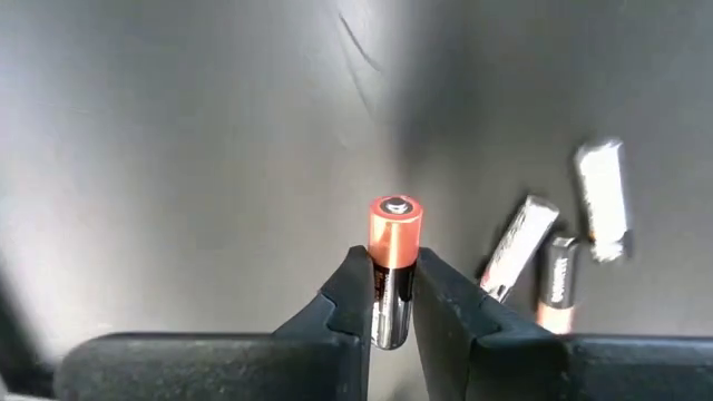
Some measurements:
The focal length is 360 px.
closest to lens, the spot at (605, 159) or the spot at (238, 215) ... the spot at (605, 159)
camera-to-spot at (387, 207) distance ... 95mm
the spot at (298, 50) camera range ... 130mm
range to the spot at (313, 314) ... 65mm
